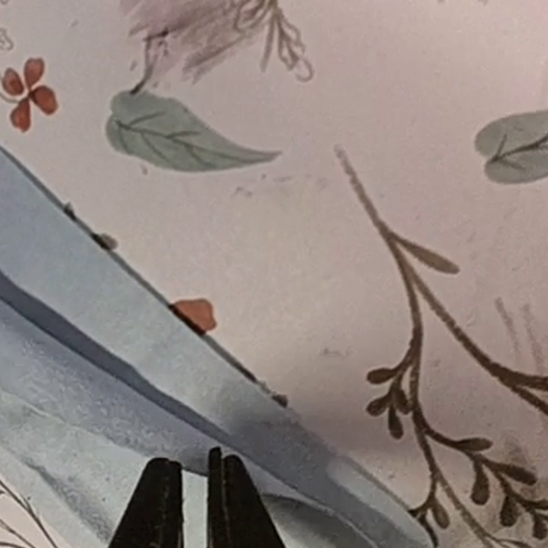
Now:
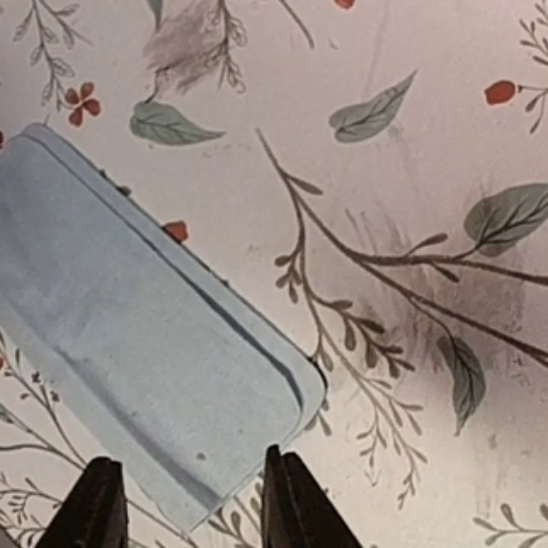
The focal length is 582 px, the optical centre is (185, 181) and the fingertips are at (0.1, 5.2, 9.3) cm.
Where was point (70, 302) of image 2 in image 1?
[39, 401]
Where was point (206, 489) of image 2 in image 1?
out of view
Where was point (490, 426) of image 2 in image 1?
out of view
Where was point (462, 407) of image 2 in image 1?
out of view
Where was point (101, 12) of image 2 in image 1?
out of view
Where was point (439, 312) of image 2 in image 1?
out of view
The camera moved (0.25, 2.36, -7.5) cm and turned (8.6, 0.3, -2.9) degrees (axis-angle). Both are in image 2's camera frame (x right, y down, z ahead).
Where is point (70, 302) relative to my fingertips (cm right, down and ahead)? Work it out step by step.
Match in image 1: (39, 401)
Lens distortion: large, but it mostly cancels out here
Without the rotation = (39, 401) rotated by (-8.6, -0.3, 2.9) degrees = (11, 499)
Shift in y = 499 - 302 = 197 px
Pixels from centre = 499 - 181 = 318 px
Depth = (focal length · move down - pixels from centre · move ahead) / shift = (582 · 2.36 - 318 · (-7.5)) / 197 = (1373.52 - (-2385)) / 197 = 3758.52 / 197 = 19.1 cm
Right of the camera = (x - centre x) · depth / focal length = (70 - 185) · 19.1 / 582 = -3.8 cm
Down from the camera = (y - centre y) · depth / focal length = (302 - 181) · 19.1 / 582 = 4.0 cm
From the fingertips = (right, down, depth) - fingertips = (-3.8, 4.0, 19.1) - (0.1, 5.2, 9.3) = (-3.9, -1.2, 9.8) cm
Would closing now pinch that exact spot? no
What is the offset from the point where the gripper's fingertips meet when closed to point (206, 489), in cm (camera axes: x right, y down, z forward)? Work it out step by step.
Match in image 1: out of view, so can't triangulate
Depth by eye ≈ 16.4 cm
Right of the camera ≈ 0.7 cm
Down from the camera ≈ 9.6 cm
From the fingertips = (right, down, depth) - fingertips = (0.7, 9.6, 16.4) - (0.1, 5.2, 9.3) = (0.6, 4.4, 7.1) cm
Would closing now pinch that exact spot? no
